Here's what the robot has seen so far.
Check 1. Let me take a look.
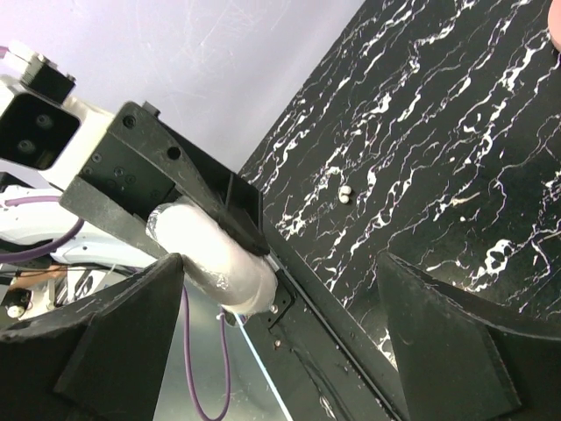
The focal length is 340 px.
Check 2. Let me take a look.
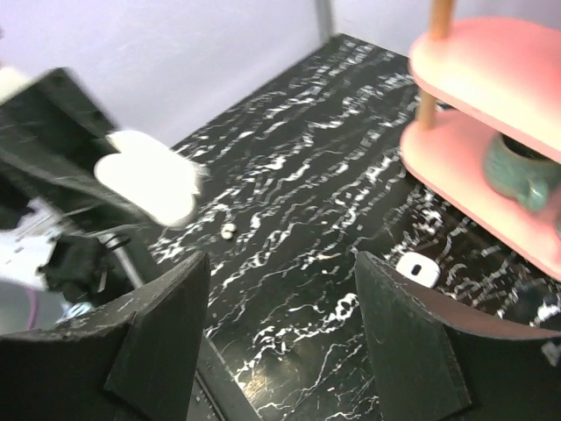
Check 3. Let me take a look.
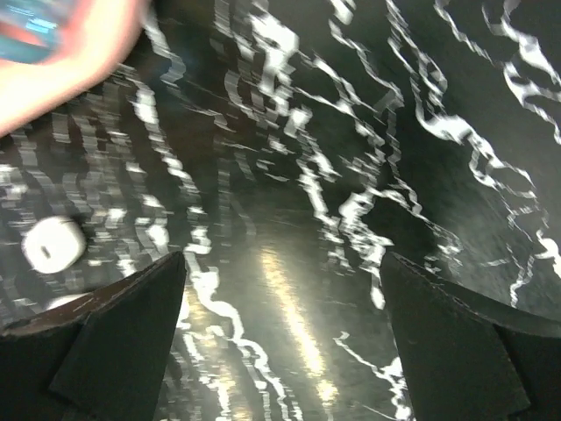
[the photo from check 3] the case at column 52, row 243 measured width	58 millimetres
